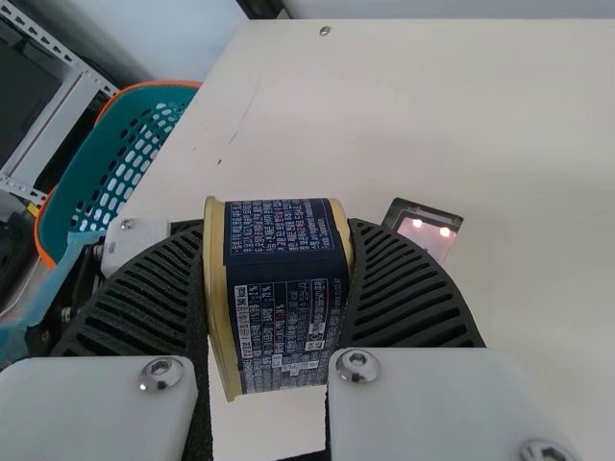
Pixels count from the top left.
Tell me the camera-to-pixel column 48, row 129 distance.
Roughly 105.9 centimeters.
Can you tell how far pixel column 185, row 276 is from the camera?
Roughly 10.0 centimeters.
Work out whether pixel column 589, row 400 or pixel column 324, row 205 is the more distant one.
Pixel column 589, row 400.
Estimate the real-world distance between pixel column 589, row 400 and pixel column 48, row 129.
Roughly 129.2 centimeters.
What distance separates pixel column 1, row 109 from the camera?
Roughly 101.9 centimeters.
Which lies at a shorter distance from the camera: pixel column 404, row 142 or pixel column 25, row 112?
Pixel column 404, row 142.
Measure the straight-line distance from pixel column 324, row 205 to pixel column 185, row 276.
Roughly 4.9 centimeters.
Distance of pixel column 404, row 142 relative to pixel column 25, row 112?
Roughly 116.5 centimeters.
